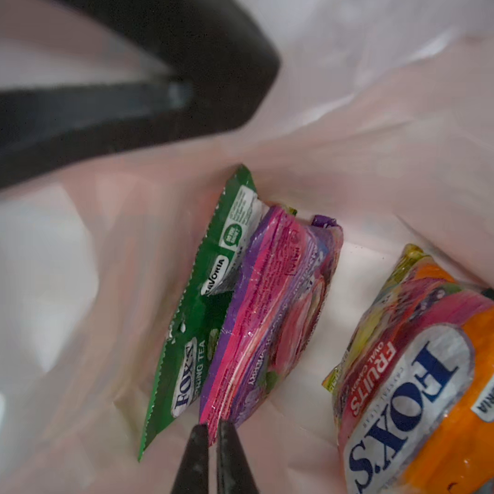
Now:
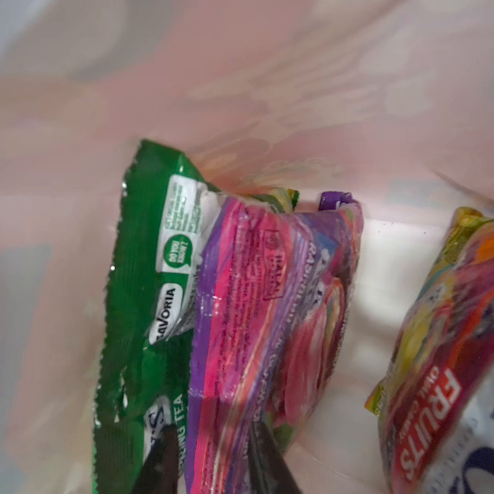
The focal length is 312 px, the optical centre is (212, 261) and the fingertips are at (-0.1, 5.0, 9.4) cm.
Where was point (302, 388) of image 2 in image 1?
[287, 349]
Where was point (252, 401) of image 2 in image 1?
[263, 342]
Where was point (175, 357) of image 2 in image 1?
[209, 310]
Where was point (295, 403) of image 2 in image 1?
[282, 359]
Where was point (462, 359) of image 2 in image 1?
[399, 334]
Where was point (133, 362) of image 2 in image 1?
[190, 304]
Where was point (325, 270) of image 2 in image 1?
[318, 267]
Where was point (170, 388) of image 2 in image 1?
[200, 332]
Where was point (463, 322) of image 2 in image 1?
[402, 314]
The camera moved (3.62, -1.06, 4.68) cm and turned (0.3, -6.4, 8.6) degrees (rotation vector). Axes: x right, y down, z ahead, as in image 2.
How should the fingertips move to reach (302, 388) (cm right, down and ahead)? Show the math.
In image 1: (287, 349)
Lens distortion: small
Without the rotation = (287, 349) rotated by (-0.3, 6.4, -8.6) degrees = (338, 339)
Shift in y = 339 - 388 = -49 px
Pixels from centre = 339 - 261 = 78 px
Depth = (focal length * move down - pixels from centre * move ahead) / shift = (312 * (-1.06) - 78 * 4.68) / (-49) = (-330.72 - 365.04) / (-49) = -695.76 / (-49) = 14.2 cm
Right of the camera ≈ 4.1 cm
Down from the camera ≈ 5.3 cm
Offset = (right, down, depth) - fingertips = (4.1, 5.3, 14.2) - (-0.1, 5.0, 9.4) = (4.2, 0.3, 4.8) cm
Between the fingers? no
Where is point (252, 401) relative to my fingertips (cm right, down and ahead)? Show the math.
In image 1: (263, 342)
Lens distortion: small
Without the rotation = (263, 342) rotated by (-0.3, 6.4, -8.6) degrees = (312, 335)
Shift in y = 335 - 401 = -66 px
Pixels from centre = 335 - 261 = 74 px
Depth = (focal length * move down - pixels from centre * move ahead) / shift = (312 * (-1.06) - 74 * 4.68) / (-66) = (-330.72 - 346.32) / (-66) = -677.04 / (-66) = 10.3 cm
Right of the camera ≈ 1.3 cm
Down from the camera ≈ 4.3 cm
Offset = (right, down, depth) - fingertips = (1.3, 4.3, 10.3) - (-0.1, 5.0, 9.4) = (1.4, -0.7, 0.9) cm
Between the fingers? maybe
